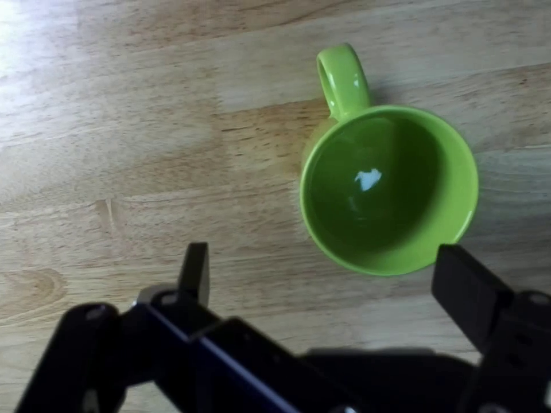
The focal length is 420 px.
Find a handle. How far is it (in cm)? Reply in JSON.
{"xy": [345, 81], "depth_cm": 20.9}
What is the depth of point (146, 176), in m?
0.320
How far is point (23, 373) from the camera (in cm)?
38.1
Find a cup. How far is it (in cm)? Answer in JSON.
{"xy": [381, 195], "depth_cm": 29.4}
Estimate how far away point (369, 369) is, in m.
0.092
